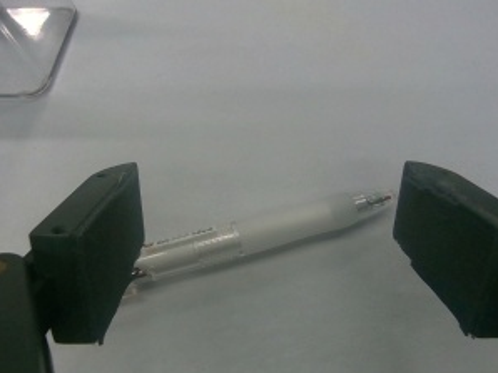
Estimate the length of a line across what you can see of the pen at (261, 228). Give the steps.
Real size ≈ 1.2 cm
Edge pixels: (258, 216), (267, 250)
Apparent size = √((267 - 258)² + (250 - 216)²) = 35 px
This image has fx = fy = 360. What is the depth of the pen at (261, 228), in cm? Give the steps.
Depth = focal length × real size / apparent size = 360 × 1.2 / 35 = 12.3 cm
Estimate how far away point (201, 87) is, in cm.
15.8
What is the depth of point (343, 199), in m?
0.12
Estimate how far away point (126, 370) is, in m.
0.11
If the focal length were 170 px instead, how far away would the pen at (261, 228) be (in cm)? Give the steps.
Depth = focal length × real size / apparent size = 170 × 1.2 / 35 = 5.8 cm
